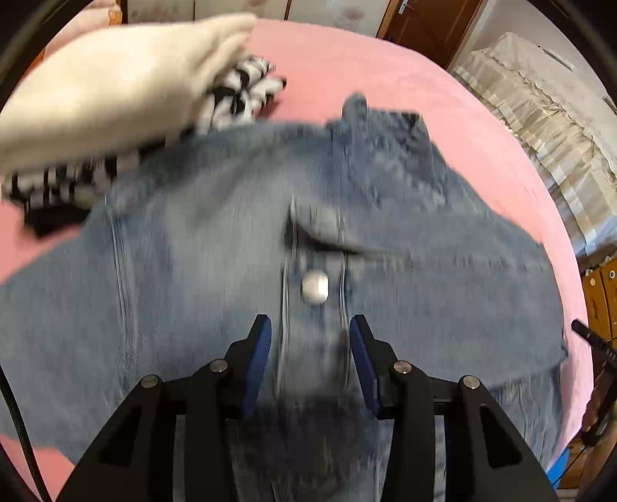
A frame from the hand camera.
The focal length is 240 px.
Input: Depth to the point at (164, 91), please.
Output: 95 millimeters
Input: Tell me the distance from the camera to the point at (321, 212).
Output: 178 millimeters
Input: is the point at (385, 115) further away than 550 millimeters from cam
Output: no
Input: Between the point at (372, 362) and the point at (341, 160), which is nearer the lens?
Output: the point at (372, 362)
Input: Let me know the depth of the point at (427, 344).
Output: 158 millimeters
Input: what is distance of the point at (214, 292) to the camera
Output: 143 millimeters
